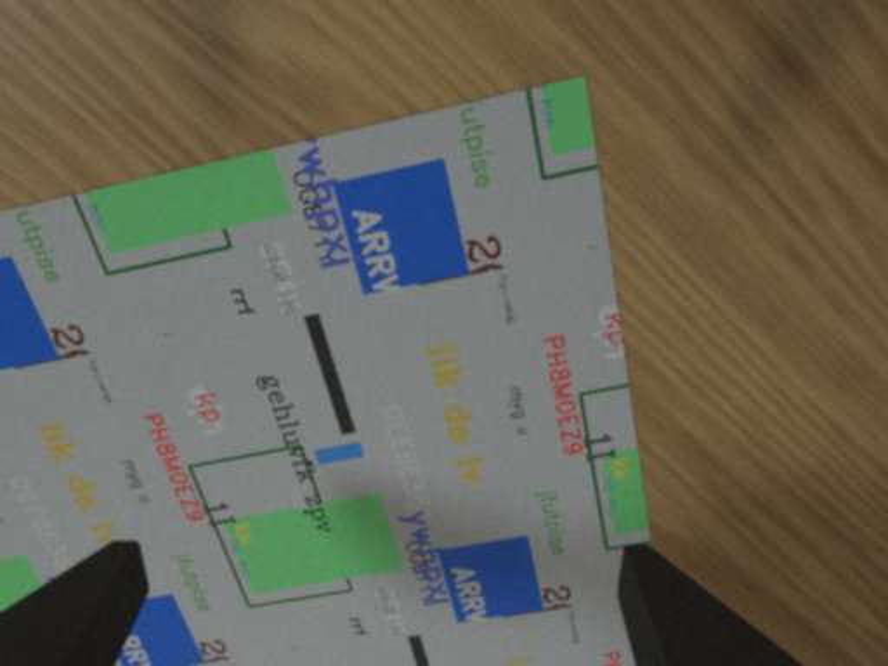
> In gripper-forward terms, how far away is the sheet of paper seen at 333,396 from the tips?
approximately 3.6 cm
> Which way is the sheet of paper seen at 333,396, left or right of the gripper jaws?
left
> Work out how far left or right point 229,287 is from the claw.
3.2 cm to the left
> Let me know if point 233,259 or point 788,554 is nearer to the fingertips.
point 233,259
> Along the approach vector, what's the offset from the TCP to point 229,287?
approximately 3.7 cm
